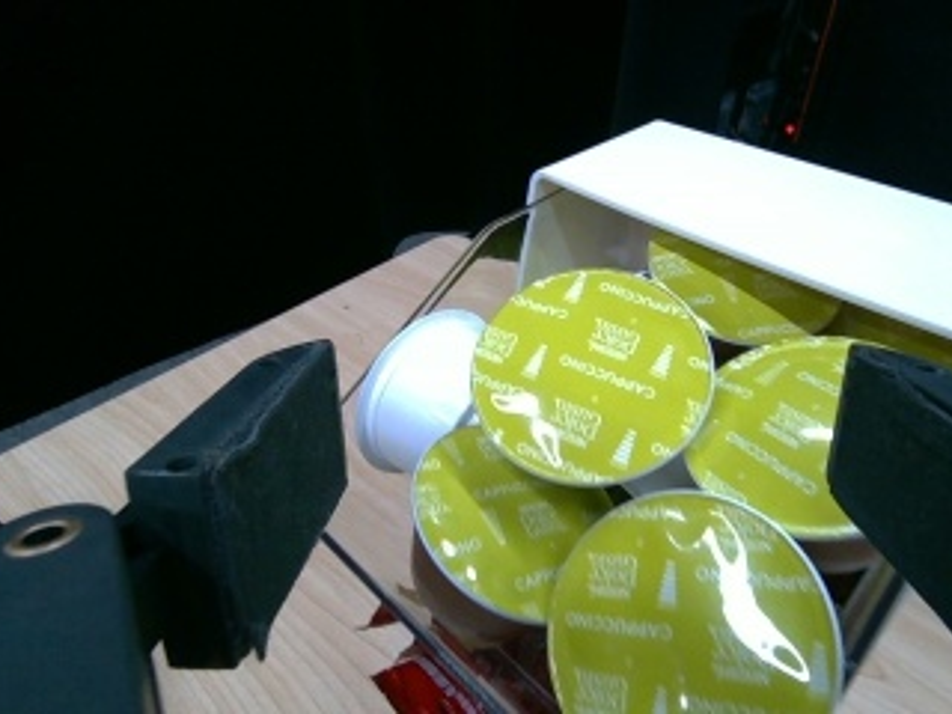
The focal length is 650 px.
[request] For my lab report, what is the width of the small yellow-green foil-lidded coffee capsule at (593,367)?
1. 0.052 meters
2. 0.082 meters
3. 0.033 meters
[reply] 1. 0.052 meters
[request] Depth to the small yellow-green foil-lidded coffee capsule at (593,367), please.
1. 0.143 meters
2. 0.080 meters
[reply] 1. 0.143 meters
